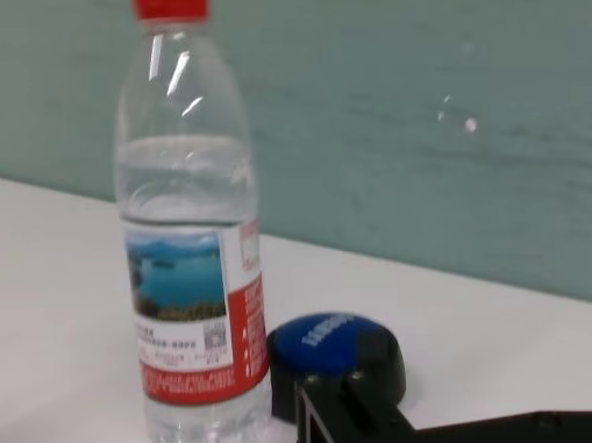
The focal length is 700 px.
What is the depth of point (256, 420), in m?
0.356
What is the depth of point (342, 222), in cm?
64.3
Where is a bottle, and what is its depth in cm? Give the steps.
Pixel: (185, 179)
Edges: (124, 224), (256, 212)
Size in pixels = sqrt((256 - 124)^2 + (224 - 212)^2) = 133 px
Actual size: about 5.8 cm
Distance = focal length * actual size / size in pixels = 700 * 5.8 / 133 = 30.5 cm
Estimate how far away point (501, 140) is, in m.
0.537
